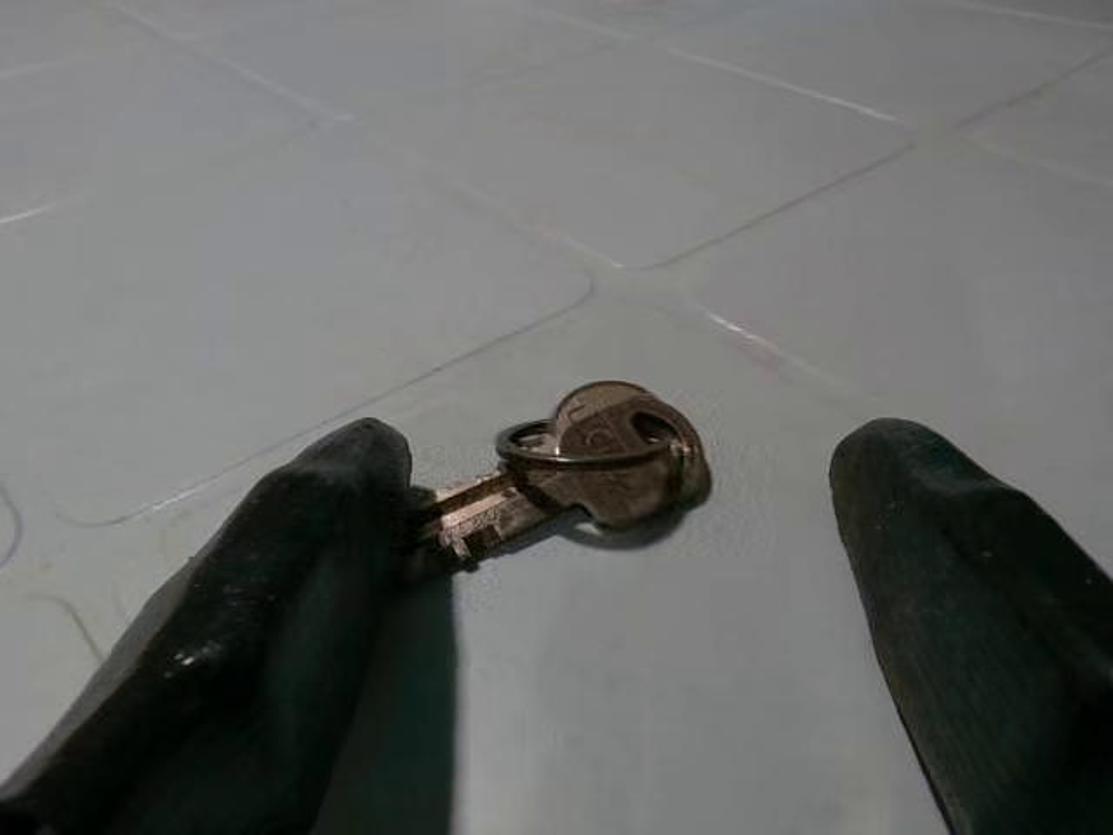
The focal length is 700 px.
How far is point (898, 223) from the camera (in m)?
0.160
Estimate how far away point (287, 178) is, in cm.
18.3
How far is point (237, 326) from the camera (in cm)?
14.0
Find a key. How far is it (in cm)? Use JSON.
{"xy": [616, 453], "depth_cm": 10.3}
